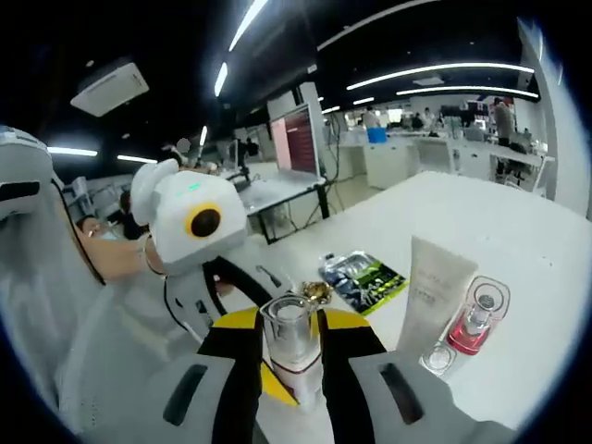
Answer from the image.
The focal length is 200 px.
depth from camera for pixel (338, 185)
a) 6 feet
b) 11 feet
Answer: b)
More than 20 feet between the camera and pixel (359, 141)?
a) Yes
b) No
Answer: b)
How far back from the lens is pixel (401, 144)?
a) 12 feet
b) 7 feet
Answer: b)
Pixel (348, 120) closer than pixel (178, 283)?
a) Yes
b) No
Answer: b)
